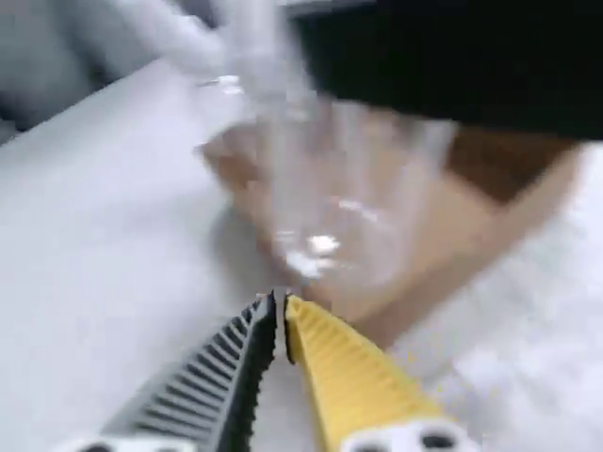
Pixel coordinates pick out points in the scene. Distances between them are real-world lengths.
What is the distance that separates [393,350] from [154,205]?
0.200 meters

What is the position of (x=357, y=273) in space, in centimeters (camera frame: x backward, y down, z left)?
(-24.5, 2.7, -3.1)

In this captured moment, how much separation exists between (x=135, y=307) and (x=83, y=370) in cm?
4.5

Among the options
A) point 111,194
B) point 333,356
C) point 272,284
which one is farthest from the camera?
point 111,194

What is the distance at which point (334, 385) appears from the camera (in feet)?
0.308

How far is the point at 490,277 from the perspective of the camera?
0.754ft

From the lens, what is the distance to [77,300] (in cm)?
28.2

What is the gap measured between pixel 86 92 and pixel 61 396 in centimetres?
33.4

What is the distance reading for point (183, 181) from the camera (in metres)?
0.320

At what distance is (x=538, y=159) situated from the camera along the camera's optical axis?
24.9 cm

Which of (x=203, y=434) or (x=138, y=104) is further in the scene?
(x=138, y=104)

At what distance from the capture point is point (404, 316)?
0.713 feet

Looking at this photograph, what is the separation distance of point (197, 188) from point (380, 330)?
0.172 meters

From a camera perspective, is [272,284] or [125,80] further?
[125,80]

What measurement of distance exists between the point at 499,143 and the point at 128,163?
0.280 metres

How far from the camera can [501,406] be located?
0.186 m

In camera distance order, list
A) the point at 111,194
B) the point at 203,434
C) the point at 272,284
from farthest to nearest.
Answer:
the point at 111,194, the point at 272,284, the point at 203,434

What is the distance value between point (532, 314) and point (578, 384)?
0.035 meters

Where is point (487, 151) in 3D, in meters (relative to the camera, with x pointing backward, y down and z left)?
(-0.274, -0.048, -0.118)

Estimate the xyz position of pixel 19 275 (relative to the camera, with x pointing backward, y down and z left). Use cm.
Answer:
(-31.1, 3.6, 20.8)

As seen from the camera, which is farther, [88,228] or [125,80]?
[125,80]

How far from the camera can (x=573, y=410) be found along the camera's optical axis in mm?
177

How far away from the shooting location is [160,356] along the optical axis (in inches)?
9.53
